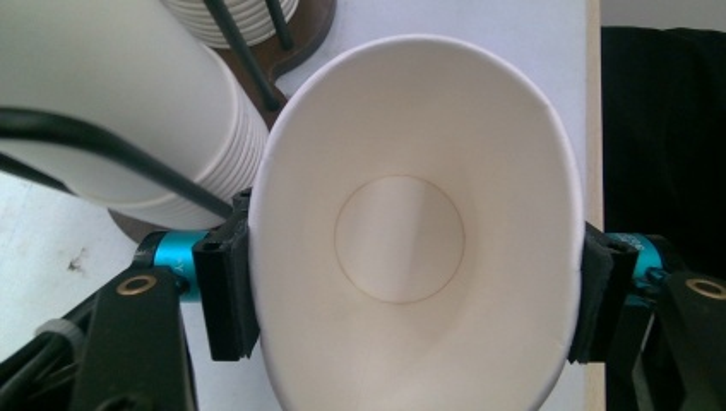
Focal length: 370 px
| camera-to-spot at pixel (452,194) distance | 137 mm |
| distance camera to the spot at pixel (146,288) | 65 mm |
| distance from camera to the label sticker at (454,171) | Label sticker not found |
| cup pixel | (411,249) |
